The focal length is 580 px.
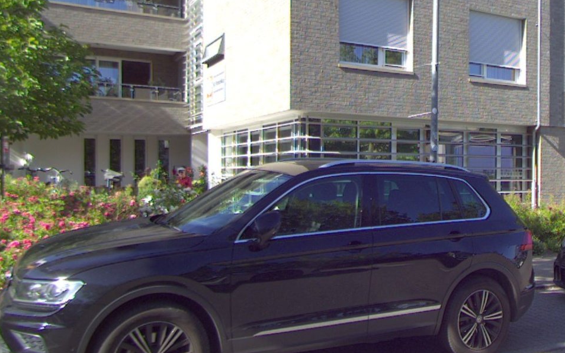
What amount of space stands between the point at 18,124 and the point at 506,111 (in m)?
11.7

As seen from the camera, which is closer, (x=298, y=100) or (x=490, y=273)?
(x=490, y=273)

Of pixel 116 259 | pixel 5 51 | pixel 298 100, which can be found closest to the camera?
pixel 116 259

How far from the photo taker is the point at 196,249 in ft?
13.0

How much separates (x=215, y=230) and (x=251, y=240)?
261 mm

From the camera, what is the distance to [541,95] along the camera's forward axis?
52.3 feet

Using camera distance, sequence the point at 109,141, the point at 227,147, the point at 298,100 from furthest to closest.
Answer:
the point at 109,141 > the point at 227,147 > the point at 298,100

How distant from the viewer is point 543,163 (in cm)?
1611

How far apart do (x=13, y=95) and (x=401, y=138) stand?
8684mm

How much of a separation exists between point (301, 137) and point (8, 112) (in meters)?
5.84

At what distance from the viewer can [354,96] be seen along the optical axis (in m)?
13.6

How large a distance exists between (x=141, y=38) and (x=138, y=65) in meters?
6.32

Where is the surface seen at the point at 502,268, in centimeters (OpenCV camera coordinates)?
(192, 77, 486)

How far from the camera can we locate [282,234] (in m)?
4.01

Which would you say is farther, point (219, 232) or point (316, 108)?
point (316, 108)

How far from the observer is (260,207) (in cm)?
417

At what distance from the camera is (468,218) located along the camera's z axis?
485 centimetres

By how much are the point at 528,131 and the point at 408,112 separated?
442 centimetres

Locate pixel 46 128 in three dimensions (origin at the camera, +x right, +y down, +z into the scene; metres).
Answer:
(-3.91, -0.78, 10.60)

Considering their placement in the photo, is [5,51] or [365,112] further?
[365,112]

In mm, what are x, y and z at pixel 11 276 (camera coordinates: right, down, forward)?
(-3053, 1103, 7248)

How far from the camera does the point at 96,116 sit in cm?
2057

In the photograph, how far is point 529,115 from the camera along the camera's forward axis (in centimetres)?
1573
